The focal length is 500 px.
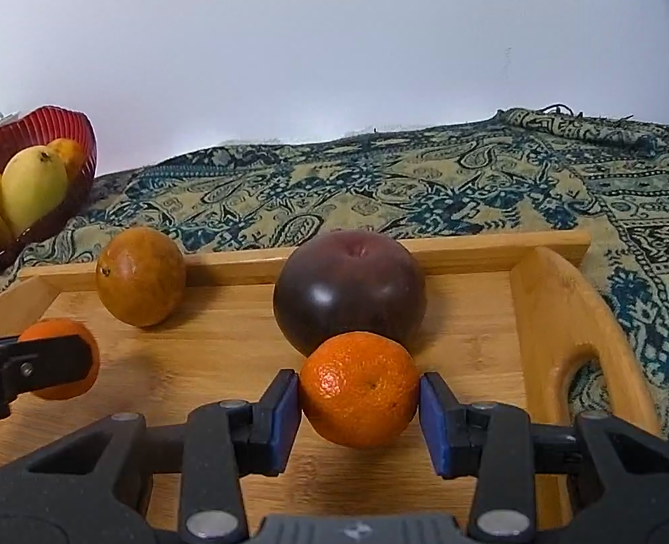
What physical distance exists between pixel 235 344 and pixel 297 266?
6.0cm

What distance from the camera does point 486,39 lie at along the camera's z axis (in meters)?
0.512

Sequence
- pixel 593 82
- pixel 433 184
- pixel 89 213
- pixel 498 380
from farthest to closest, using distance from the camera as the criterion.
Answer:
pixel 593 82
pixel 89 213
pixel 433 184
pixel 498 380

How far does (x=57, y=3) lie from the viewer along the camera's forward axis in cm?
54.5

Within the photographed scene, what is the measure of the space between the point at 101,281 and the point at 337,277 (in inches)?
5.29

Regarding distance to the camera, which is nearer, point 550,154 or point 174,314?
point 174,314

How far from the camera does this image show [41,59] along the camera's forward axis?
59.7cm

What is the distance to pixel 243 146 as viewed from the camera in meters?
0.509

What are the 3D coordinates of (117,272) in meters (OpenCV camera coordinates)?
(-0.113, 0.001, 0.243)

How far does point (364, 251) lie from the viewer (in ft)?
0.677

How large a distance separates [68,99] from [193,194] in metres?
0.362

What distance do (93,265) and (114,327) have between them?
0.059m

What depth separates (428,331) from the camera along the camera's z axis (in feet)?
0.736

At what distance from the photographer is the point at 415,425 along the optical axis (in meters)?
0.183

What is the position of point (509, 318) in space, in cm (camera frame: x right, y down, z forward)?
(8.0, 2.2, 22.0)

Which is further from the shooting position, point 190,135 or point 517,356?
point 190,135

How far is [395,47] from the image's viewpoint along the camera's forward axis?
1.755ft

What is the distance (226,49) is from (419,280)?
484mm

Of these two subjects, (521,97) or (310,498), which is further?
(521,97)

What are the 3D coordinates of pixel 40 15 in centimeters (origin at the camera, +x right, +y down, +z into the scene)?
(-42.9, -36.2, 55.7)

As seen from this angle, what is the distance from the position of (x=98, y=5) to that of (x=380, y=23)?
377mm

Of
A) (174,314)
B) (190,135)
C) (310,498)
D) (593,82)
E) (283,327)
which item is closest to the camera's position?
(310,498)

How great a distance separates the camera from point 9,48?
1.934ft
